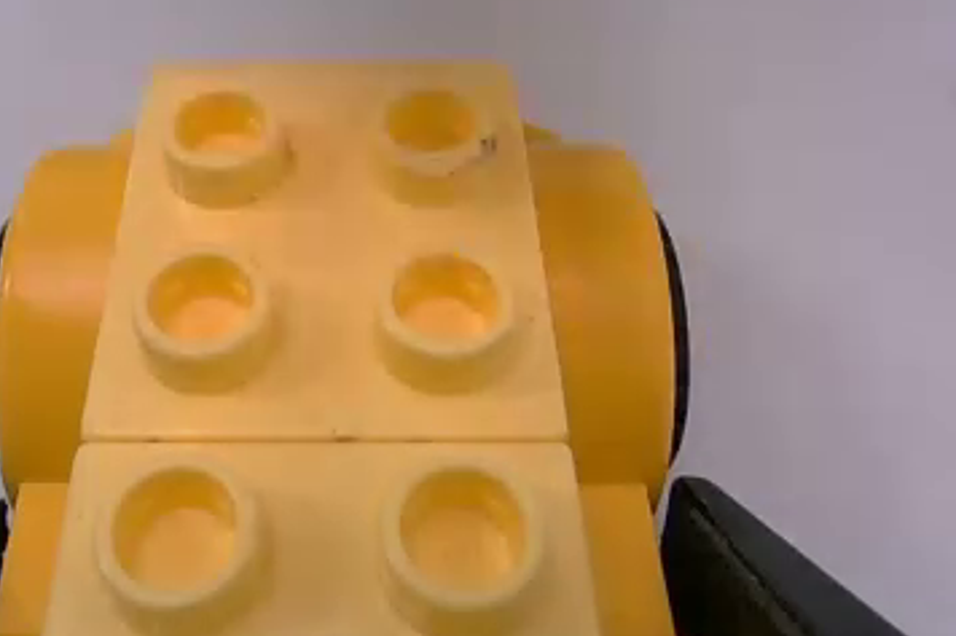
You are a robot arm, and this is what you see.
how far to the wheeled chassis at x=328, y=379 from gripper tips in each direction
(Unit: cm) Leave out the unit. Positive means right and up and forward.
-0.1, 2.9, -1.3

